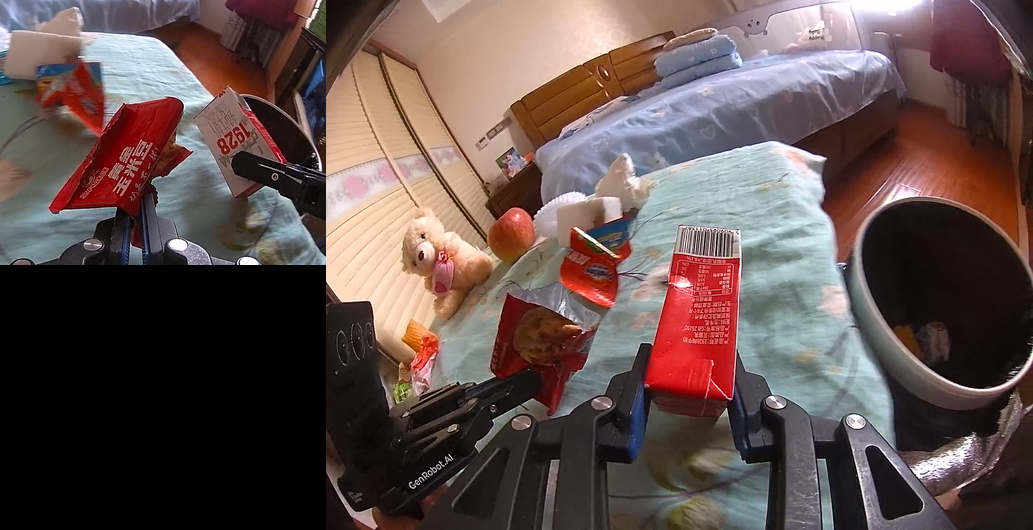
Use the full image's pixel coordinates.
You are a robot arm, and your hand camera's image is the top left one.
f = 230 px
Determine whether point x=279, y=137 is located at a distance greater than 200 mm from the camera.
yes
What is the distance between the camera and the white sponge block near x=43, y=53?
roughly 195 mm
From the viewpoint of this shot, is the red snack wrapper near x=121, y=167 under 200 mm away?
yes
